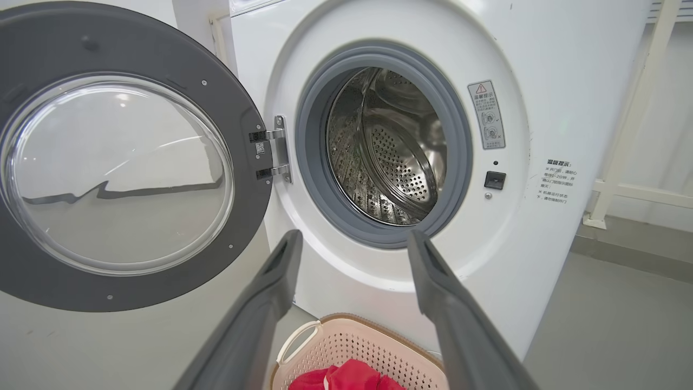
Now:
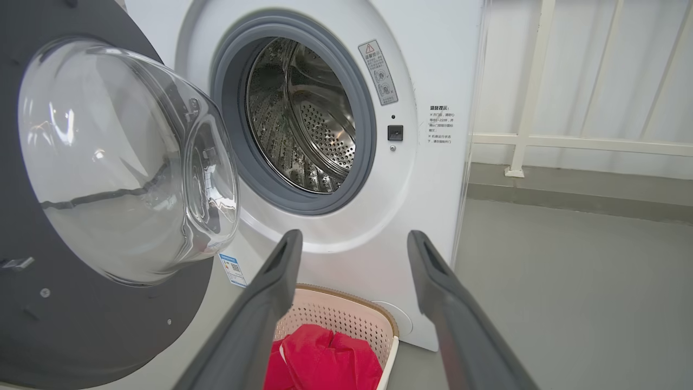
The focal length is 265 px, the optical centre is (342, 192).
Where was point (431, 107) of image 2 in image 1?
[548, 161]
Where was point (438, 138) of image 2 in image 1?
[550, 195]
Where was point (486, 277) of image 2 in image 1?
[556, 340]
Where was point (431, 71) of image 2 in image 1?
[556, 122]
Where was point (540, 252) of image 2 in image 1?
[621, 321]
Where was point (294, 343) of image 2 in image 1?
[341, 379]
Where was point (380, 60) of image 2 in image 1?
[491, 102]
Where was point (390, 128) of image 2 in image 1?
[489, 174]
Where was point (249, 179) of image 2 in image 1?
[318, 199]
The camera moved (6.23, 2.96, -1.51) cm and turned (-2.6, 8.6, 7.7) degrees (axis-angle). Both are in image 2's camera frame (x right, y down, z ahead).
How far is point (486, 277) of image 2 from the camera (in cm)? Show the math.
Same point in image 1: (556, 340)
Lens distortion: too large to triangulate
Depth by eye: about 68.6 cm
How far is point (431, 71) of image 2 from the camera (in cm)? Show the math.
Same point in image 1: (556, 122)
Lens distortion: too large to triangulate
Depth by eye: about 30.0 cm
